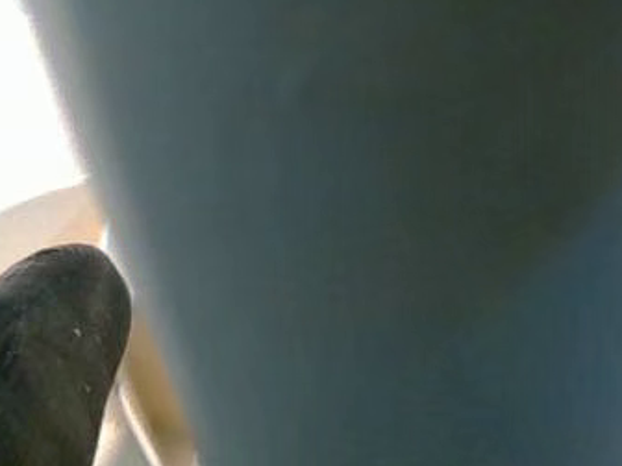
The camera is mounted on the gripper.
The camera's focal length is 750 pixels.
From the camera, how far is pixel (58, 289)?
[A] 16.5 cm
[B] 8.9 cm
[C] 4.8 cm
B
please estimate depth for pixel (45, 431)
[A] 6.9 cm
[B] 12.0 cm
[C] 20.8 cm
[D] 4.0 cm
A
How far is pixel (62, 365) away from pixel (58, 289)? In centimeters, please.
1.8 cm
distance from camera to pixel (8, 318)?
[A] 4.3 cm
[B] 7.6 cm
B
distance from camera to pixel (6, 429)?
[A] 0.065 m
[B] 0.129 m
A
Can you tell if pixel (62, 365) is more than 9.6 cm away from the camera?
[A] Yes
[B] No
B
